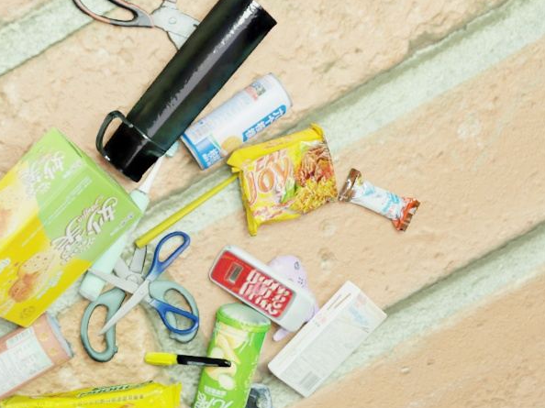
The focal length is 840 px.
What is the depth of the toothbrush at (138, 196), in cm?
103.5
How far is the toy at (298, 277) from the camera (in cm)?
109.5
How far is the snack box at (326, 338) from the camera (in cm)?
111.5
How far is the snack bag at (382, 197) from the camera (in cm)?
108.1
